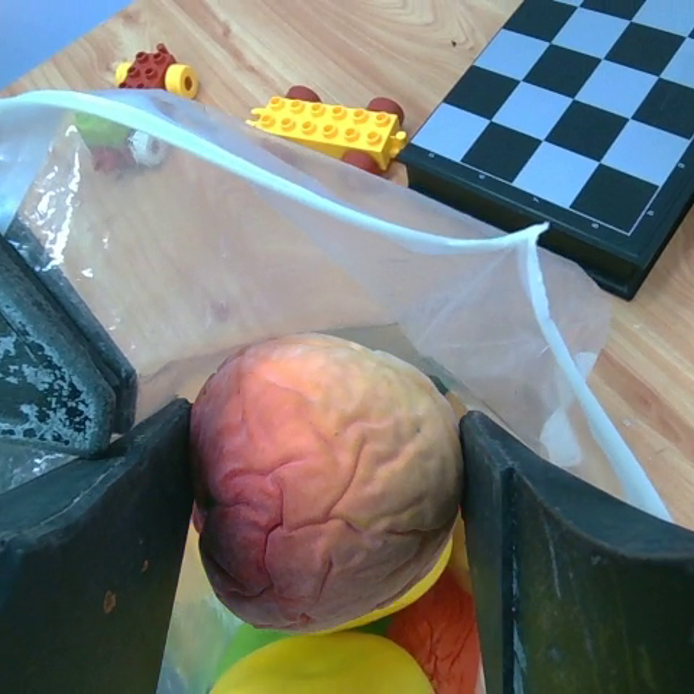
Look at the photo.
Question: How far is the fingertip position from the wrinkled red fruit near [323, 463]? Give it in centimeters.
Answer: 3.4 centimetres

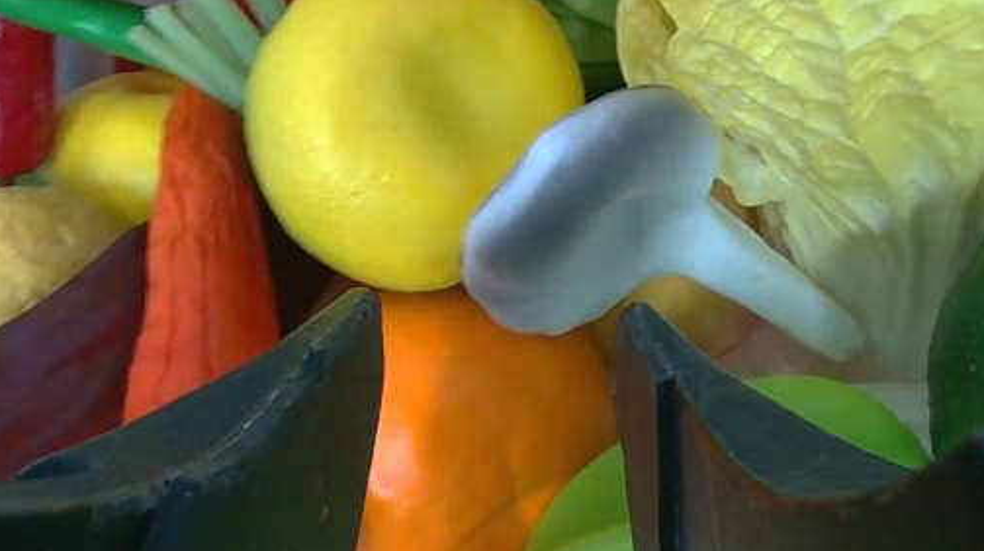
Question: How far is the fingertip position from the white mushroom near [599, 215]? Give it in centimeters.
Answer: 2.5 centimetres

